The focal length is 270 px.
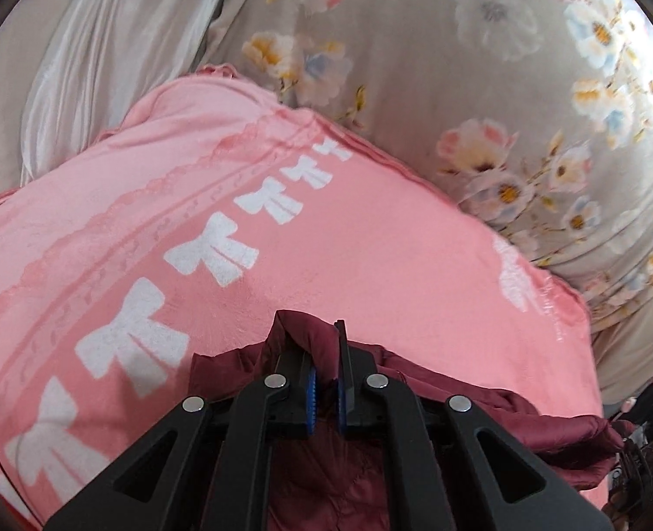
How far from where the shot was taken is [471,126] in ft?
1.672

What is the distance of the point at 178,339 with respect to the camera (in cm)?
21.9

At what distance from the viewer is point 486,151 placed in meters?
0.541

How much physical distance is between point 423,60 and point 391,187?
330 mm

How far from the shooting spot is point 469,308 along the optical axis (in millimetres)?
444

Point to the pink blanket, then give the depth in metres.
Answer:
(370, 259), 0.425 metres

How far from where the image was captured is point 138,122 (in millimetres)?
395

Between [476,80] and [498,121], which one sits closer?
[476,80]

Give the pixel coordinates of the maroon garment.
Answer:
(326, 476)

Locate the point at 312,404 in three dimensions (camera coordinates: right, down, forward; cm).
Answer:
(-0.4, 4.1, 7.1)

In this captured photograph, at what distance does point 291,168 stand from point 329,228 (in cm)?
17.4

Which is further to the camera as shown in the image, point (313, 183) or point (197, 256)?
point (313, 183)

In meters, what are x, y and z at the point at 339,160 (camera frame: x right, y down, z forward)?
(0.030, -0.251, 0.608)

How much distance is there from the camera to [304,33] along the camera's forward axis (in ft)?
1.554

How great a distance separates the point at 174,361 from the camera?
204mm

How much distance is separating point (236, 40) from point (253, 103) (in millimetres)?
233

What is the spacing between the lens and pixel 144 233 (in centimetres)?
27.7

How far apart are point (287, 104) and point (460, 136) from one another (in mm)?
464

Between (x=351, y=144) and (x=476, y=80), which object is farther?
(x=351, y=144)
